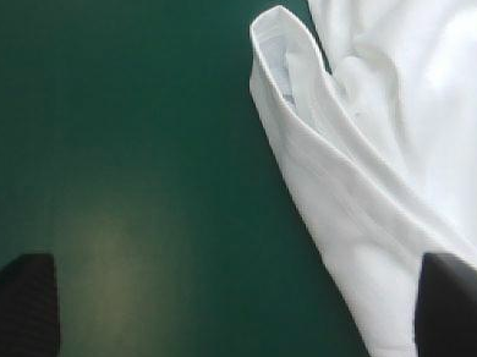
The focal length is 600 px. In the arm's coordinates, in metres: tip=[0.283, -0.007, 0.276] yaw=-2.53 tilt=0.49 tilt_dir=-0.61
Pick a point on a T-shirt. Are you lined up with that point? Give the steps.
T-shirt: pixel (464, 130)
Going straight down, the gripper lands at: (304, 232)
Gap right in the picture ≈ 0.078 m
Gap up in the picture ≈ 0.049 m
Picture right, in the arm's axes = (cos(yaw), sin(yaw)) = (cos(-2.53), sin(-2.53)) = (-0.819, -0.574)
Picture up, in the arm's axes = (-sin(yaw), cos(yaw)) = (0.574, -0.819)
Move = gap right × picture right + gap up × picture up = 0.078 × (-0.819, -0.574) + 0.049 × (0.574, -0.819) = (-0.036, -0.085) m
New position = tip + move = (0.283, -0.007) + (-0.036, -0.085) = (0.247, -0.092) m
Distance to move = √((-0.036)² + (-0.085)²) = 0.092 m
Lined up (within 0.02 m)? 0.092 ≥ 0.02, so no
